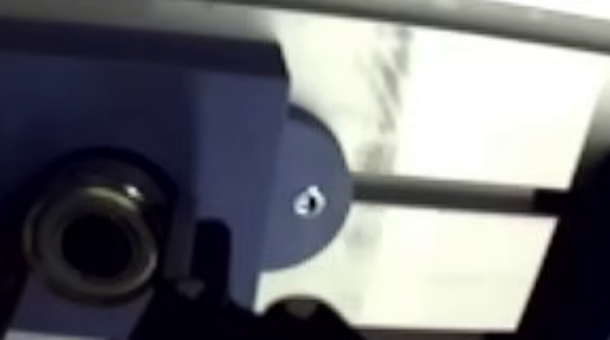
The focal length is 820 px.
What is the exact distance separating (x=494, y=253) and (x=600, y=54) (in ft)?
0.211

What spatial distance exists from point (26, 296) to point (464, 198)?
0.120 meters

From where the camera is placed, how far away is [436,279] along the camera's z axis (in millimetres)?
232

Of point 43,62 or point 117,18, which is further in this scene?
point 117,18

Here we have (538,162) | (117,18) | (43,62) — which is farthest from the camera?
(538,162)

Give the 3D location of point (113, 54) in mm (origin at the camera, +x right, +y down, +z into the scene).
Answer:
(-41, -25, 172)

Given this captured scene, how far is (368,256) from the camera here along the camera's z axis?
0.737 feet

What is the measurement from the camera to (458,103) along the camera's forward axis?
0.679 ft

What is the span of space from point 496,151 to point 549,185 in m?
0.021

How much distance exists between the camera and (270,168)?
182 millimetres

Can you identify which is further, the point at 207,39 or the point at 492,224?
the point at 492,224

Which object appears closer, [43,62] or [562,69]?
[43,62]

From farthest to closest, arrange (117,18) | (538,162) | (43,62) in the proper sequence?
(538,162) > (117,18) > (43,62)

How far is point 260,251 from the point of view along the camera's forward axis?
192 millimetres

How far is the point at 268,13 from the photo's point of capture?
0.626 ft

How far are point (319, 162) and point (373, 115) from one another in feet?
0.061

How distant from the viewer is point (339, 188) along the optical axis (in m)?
0.204

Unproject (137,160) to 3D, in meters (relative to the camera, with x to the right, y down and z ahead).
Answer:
(-0.037, -0.002, 0.177)

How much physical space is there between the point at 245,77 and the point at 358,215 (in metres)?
0.061

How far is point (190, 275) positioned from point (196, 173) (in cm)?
3.6

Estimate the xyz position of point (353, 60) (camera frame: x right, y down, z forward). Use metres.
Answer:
(0.012, -0.027, 0.198)

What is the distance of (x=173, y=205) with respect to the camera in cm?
17.9

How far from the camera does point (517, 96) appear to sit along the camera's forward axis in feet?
0.683
